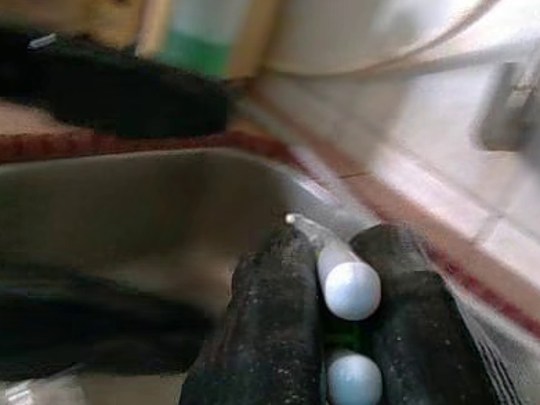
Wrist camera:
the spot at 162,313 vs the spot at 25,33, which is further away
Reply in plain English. For the spot at 162,313 versus the spot at 25,33, the deeper object is the spot at 25,33.
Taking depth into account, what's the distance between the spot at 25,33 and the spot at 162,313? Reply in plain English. The actual distance between the spot at 25,33 and the spot at 162,313 is close to 9.9 cm.
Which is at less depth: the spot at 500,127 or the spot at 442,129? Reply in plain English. Between the spot at 442,129 and the spot at 500,127, the nearer to the camera turns out to be the spot at 500,127.
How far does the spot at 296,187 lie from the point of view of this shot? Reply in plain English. The photo places the spot at 296,187 at a depth of 53.2 cm.
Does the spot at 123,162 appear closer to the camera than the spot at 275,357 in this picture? No
